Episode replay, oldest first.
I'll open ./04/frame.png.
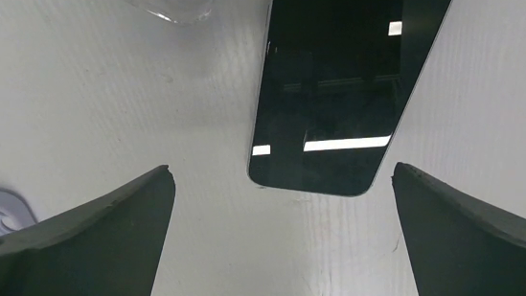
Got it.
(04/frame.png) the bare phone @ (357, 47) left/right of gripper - Right
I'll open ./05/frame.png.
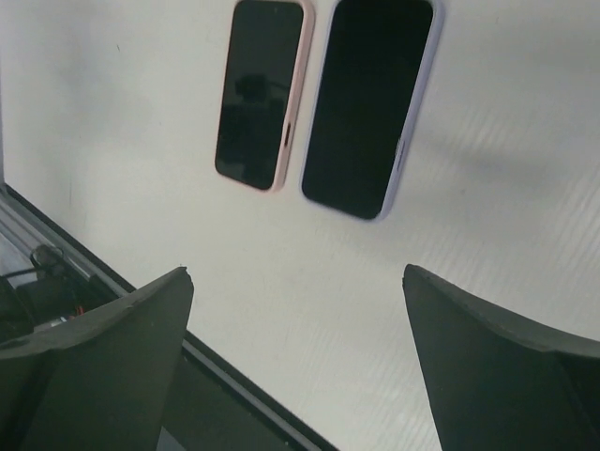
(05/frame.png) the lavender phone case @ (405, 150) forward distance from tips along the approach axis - 12.1 centimetres
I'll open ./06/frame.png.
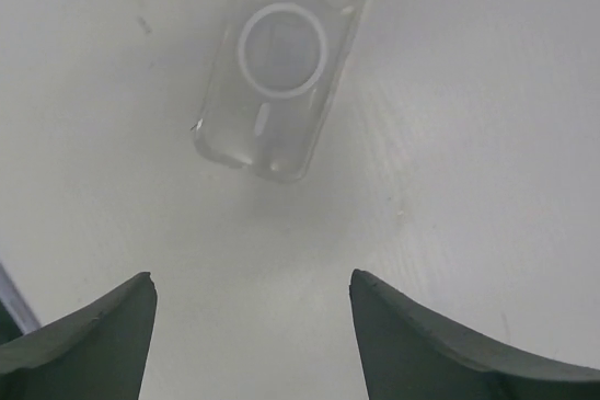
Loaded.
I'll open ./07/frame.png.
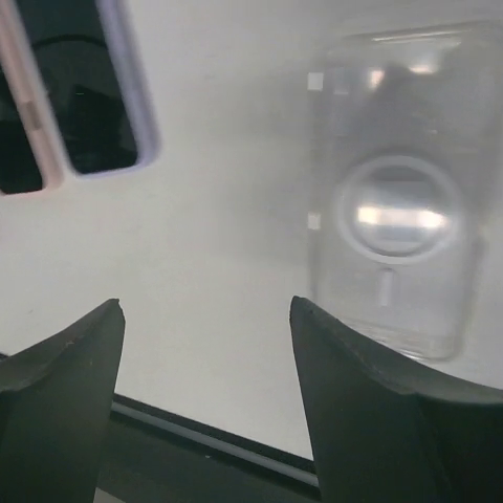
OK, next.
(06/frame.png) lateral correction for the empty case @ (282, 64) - Right
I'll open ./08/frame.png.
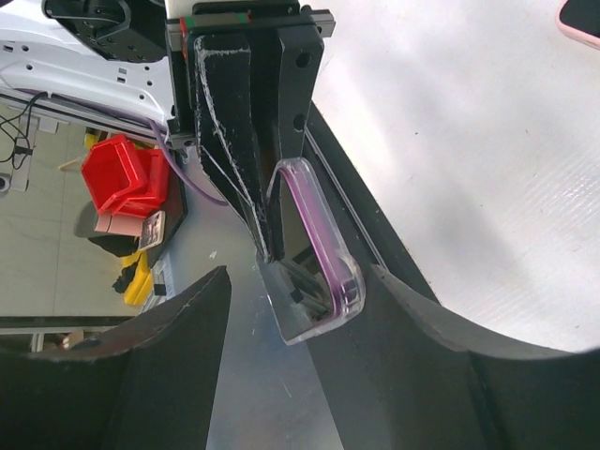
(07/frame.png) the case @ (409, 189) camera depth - 18.4 centimetres
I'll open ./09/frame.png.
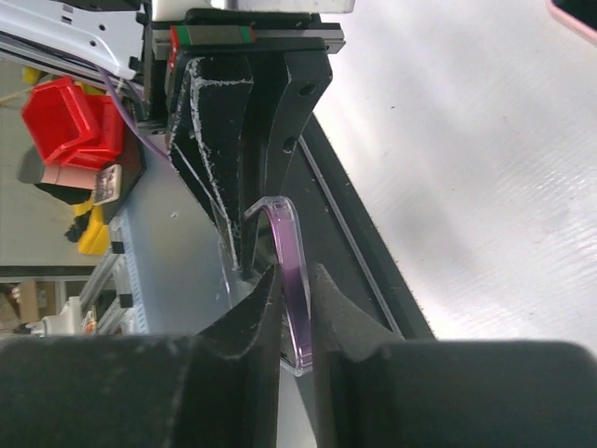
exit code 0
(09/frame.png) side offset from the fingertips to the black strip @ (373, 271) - 6.9 centimetres right
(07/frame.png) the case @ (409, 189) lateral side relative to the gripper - Right
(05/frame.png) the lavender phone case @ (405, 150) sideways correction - 7.3 centimetres right
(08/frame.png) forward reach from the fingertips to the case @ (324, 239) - 1.0 centimetres
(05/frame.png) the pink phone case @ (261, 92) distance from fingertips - 19.7 centimetres
